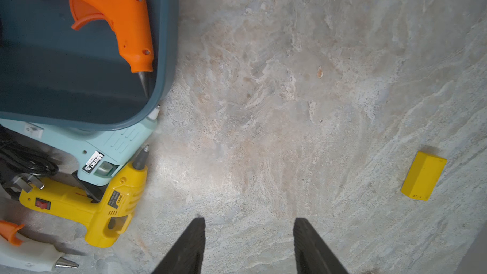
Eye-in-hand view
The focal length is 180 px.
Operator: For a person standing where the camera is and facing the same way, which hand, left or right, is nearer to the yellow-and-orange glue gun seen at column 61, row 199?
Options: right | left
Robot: left
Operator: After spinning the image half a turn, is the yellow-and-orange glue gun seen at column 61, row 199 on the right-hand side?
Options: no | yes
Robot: yes
